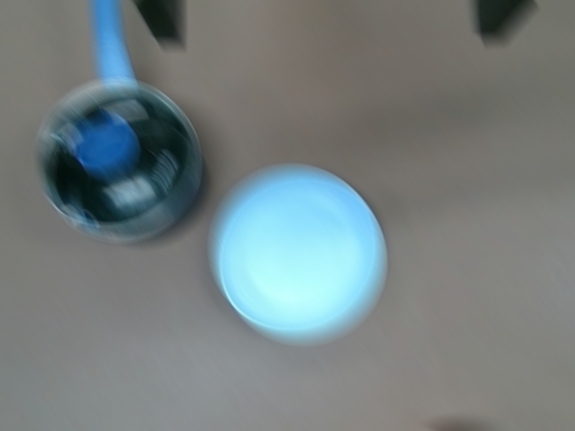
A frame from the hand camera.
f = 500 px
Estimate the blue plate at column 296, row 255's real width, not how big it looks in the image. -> 20.1 cm
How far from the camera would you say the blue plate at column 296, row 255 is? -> 61.3 cm
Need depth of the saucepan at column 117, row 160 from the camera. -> 49.3 cm
